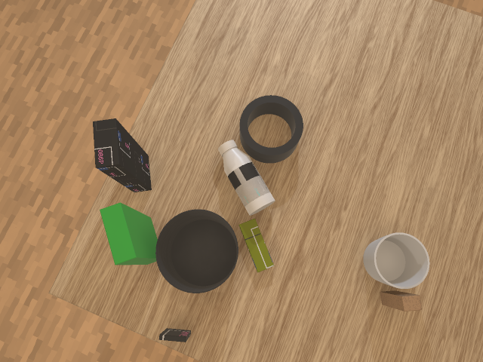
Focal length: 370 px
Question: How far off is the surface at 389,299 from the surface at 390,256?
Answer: 7 cm

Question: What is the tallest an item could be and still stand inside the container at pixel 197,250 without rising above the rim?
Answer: 9 cm

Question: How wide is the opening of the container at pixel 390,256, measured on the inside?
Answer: 7 cm

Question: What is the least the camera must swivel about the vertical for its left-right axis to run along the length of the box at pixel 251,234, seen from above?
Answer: 68 degrees

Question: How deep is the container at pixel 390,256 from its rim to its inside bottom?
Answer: 6 cm

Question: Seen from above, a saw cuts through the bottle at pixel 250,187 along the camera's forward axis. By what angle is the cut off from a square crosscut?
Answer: 61 degrees

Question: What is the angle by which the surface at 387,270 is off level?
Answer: 0 degrees

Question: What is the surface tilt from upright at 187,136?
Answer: 90 degrees

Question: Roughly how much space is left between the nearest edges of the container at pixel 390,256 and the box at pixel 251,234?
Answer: 14 cm

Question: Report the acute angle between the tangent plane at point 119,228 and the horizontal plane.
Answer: 0 degrees

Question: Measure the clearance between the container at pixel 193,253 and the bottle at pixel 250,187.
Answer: 4 cm

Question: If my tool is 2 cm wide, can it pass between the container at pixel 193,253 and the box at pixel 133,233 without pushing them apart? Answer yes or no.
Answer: no

